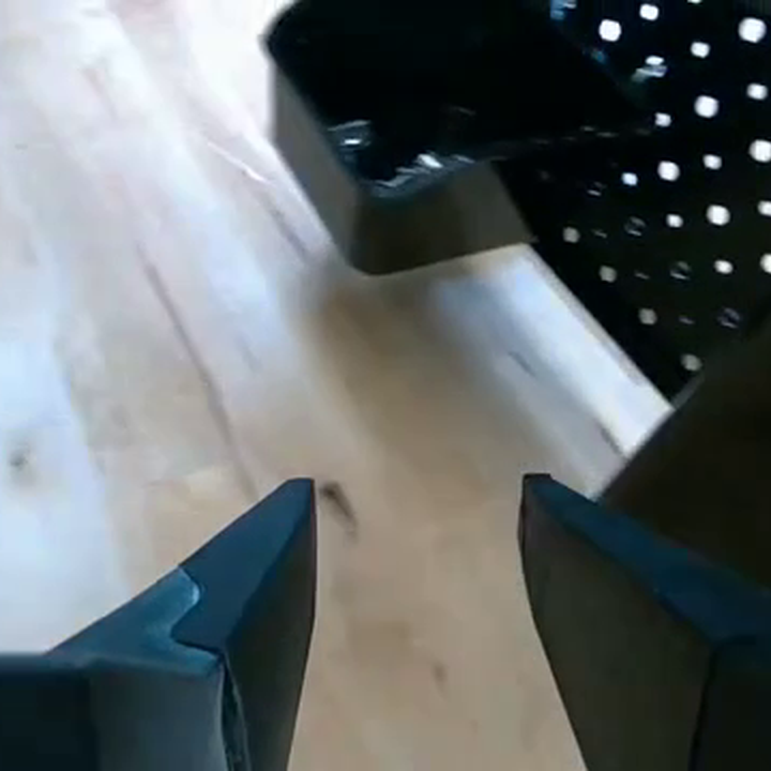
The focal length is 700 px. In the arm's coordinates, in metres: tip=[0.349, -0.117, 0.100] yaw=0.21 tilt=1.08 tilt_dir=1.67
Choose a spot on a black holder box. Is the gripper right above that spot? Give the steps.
Black holder box: at (397, 150)
Going straight down, the gripper lands at: (318, 712)
Offset right in the picture ≈ 0.013 m
Offset up in the picture ≈ 0.181 m
Picture right, in the arm's axes = (cos(yaw), sin(yaw)) = (cos(0.21), sin(0.21)) = (0.978, 0.208)
Picture up, in the arm's axes = (-sin(yaw), cos(yaw)) = (-0.208, 0.978)
Move = offset right × picture right + offset up × picture up = 0.013 × (0.978, 0.208) + 0.181 × (-0.208, 0.978) = (-0.025, 0.180) m
New position = tip + move = (0.349, -0.117) + (-0.025, 0.180) = (0.324, 0.063) m
Distance to move = √((-0.025)² + 0.180²) = 0.182 m
Lined up (within 0.02 m)? 0.182 ≥ 0.02, so no
